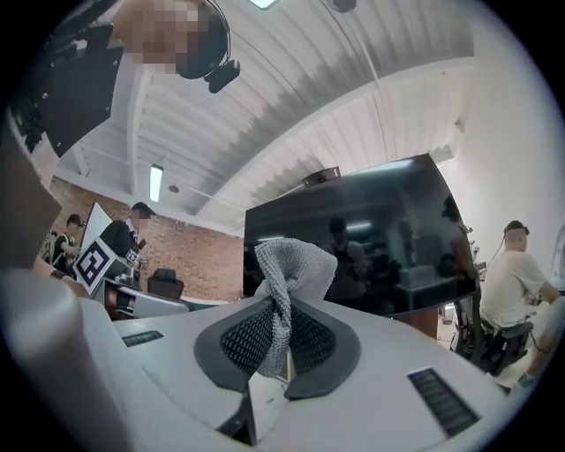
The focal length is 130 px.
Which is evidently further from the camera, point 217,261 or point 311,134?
point 217,261

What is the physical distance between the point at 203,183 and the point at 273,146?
1931mm

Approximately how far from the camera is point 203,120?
1509 mm

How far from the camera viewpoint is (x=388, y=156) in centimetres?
221.1

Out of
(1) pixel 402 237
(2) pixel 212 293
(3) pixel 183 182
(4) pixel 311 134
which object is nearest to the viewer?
(1) pixel 402 237

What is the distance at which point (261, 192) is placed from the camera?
329.6cm

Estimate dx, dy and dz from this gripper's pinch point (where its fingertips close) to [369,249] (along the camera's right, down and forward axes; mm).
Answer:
(470, 77, 517)

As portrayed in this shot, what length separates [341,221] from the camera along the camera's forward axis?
29.52 inches

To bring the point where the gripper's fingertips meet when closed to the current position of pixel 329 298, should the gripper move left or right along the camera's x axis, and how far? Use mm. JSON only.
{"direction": "right", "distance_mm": 273}

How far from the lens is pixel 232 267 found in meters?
4.508

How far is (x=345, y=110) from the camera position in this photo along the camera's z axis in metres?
1.479

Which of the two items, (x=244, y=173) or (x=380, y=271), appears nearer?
(x=380, y=271)

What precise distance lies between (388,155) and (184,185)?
465.2cm

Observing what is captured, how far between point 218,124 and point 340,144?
2059 millimetres

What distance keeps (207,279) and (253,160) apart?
3.723 metres

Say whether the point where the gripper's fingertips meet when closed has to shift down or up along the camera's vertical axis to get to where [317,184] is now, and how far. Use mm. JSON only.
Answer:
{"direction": "up", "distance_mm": 354}

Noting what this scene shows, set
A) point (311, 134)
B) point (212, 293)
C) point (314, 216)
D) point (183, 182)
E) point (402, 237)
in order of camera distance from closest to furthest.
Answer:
point (402, 237) → point (314, 216) → point (311, 134) → point (183, 182) → point (212, 293)

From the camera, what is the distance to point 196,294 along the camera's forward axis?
10.784 ft

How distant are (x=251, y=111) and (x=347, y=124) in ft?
4.851

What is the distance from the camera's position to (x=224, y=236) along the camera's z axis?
4.605 m

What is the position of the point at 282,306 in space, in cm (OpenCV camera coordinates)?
(0.1, 6.4, 9.4)

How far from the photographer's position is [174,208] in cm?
342.6

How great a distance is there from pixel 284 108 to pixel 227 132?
0.966 meters

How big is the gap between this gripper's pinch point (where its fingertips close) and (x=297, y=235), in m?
0.791

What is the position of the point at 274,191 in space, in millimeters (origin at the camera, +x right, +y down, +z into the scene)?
(-202, -856, 3303)

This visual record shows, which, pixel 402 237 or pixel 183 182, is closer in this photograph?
pixel 402 237

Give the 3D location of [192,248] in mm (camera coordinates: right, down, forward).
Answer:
(-2766, 729, 3600)
